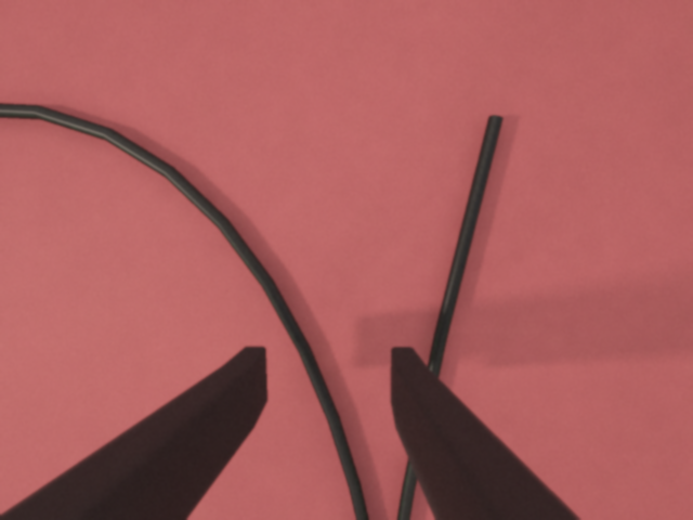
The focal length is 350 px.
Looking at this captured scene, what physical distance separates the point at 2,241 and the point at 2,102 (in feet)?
0.179

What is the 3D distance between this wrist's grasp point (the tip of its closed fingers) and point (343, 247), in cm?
4.9

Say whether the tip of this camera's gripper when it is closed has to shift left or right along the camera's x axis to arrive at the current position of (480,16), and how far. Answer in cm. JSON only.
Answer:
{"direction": "right", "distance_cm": 5.7}

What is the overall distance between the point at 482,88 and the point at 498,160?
1.11 inches

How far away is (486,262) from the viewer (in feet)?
0.453

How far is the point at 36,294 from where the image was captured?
14.2cm

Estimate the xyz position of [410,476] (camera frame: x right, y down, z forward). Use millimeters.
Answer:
(26, 86, 139)

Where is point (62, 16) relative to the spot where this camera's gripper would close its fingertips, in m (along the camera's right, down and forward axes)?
(-0.103, -0.133, 0.015)

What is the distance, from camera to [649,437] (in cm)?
14.2

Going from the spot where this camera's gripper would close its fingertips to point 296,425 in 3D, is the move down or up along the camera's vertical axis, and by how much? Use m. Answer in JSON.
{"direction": "down", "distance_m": 0.029}

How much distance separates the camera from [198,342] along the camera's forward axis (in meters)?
0.143

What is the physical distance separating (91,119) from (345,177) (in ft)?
0.336

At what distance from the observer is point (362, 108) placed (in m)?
0.135

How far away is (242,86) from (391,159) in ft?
0.211

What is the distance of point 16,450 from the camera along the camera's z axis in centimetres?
14.7

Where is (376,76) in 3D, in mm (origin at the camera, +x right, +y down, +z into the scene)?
(11, -70, 134)

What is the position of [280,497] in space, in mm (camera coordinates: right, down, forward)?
(-27, 100, 146)

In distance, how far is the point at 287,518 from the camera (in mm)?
147

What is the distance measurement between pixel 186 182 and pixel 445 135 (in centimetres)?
10.1

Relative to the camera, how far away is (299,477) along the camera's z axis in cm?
14.6

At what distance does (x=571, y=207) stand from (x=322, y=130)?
10.1cm

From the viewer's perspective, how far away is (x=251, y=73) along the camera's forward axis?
135mm
